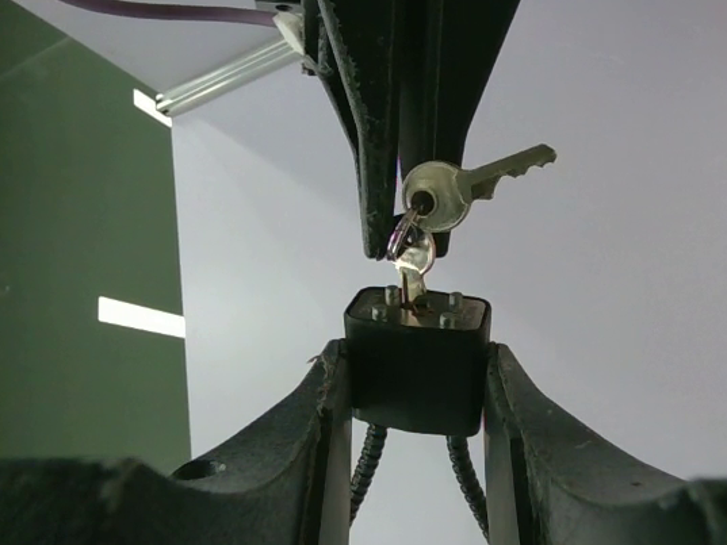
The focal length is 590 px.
Estimate the distance between the camera and point (x=590, y=410). Give it in centimeters. 64.4
Estimate the distance between the camera and point (x=14, y=376). Give it in centimeters. 178.8
Estimate the distance between the camera and point (x=670, y=152). Give it in centimeters. 66.5
